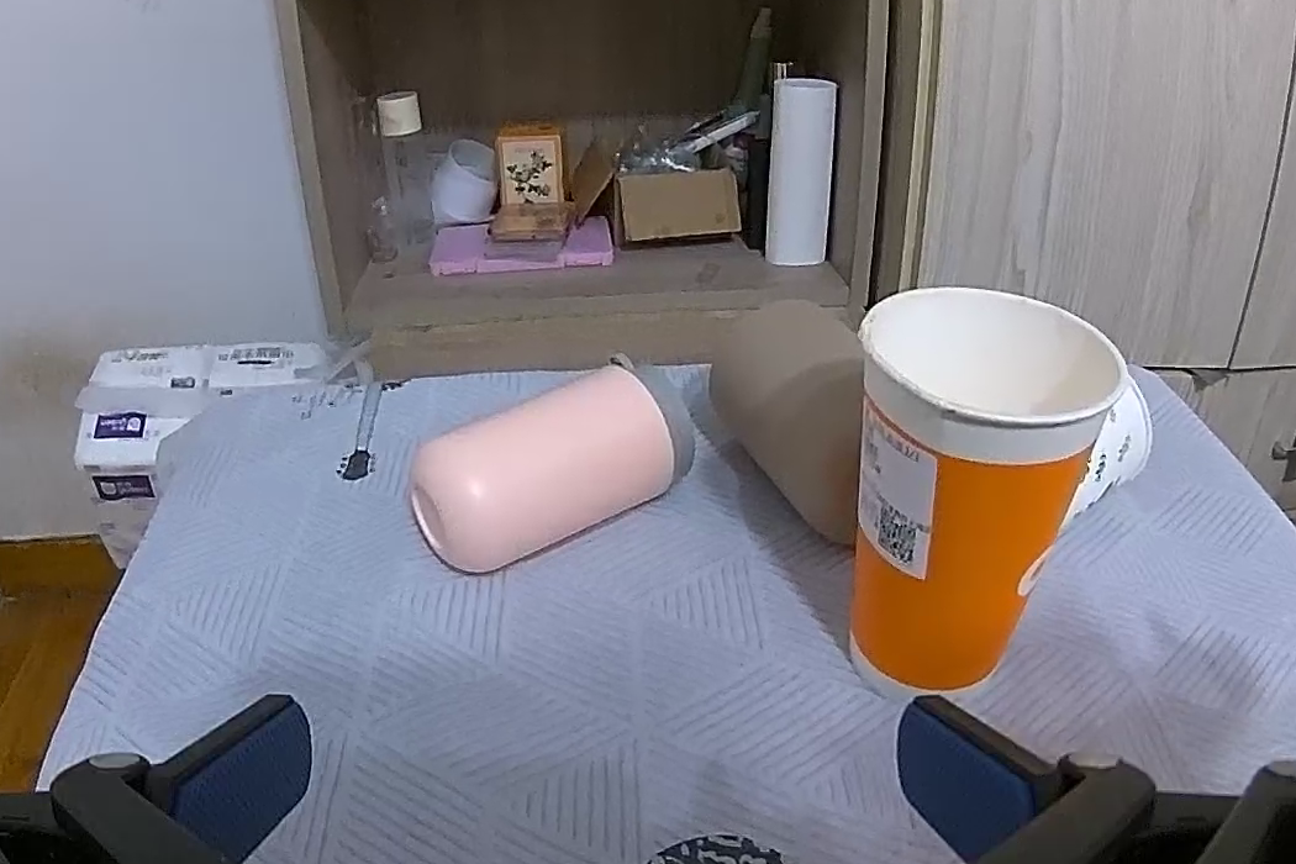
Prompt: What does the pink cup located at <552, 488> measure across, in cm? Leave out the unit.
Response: 6.1

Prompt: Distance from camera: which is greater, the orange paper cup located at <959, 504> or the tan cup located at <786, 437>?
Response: tan cup

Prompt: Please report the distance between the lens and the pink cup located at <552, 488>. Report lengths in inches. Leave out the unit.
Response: 14.6

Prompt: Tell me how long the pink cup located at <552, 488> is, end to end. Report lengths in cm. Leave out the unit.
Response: 12.3

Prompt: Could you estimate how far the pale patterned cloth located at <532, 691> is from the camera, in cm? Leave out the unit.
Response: 33.3

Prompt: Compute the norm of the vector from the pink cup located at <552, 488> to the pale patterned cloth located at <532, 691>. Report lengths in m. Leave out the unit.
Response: 0.085

